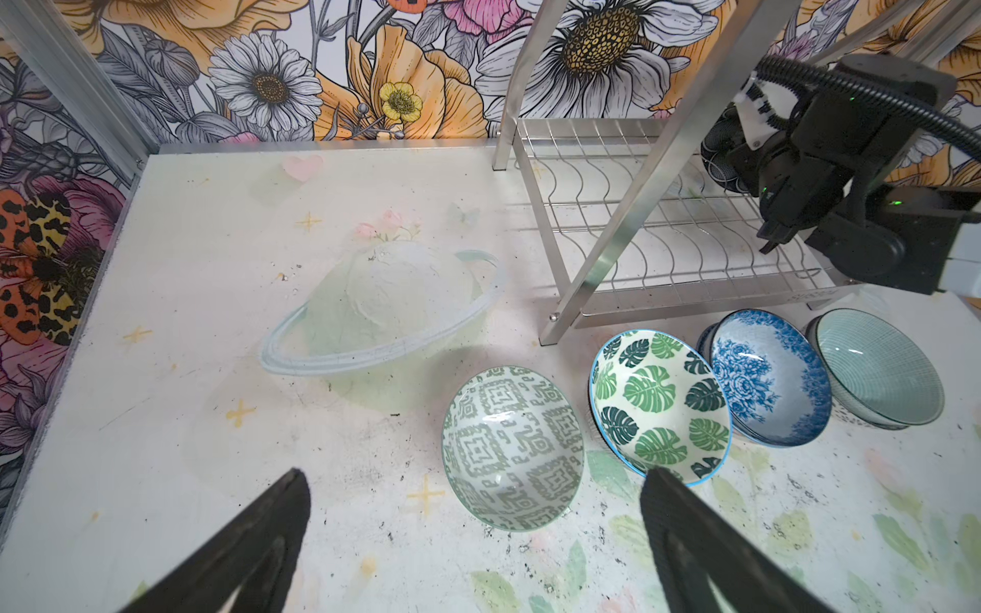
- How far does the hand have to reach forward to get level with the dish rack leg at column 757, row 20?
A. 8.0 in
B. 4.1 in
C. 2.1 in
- B
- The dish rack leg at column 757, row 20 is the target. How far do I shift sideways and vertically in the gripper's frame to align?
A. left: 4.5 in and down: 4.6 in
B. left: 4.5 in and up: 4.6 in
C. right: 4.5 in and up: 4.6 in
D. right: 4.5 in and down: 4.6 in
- C
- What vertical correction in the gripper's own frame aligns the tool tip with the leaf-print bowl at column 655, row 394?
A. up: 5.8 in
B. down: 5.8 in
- B
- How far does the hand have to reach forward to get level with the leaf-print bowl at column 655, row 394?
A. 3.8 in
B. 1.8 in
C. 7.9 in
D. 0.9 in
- C
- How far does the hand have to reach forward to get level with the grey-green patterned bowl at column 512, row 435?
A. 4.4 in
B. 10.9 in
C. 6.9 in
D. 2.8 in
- C
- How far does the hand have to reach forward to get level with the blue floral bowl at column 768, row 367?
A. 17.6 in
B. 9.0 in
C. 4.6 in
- B
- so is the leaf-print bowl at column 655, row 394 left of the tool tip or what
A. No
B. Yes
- A
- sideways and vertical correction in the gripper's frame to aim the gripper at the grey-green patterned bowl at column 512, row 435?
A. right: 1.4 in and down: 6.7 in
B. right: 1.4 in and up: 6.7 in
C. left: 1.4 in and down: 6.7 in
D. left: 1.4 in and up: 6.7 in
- A
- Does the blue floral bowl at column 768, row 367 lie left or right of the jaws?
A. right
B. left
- A
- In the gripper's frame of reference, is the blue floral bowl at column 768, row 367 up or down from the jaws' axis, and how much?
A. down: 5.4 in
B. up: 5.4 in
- A
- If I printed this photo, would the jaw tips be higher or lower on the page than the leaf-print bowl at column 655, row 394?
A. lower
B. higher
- A
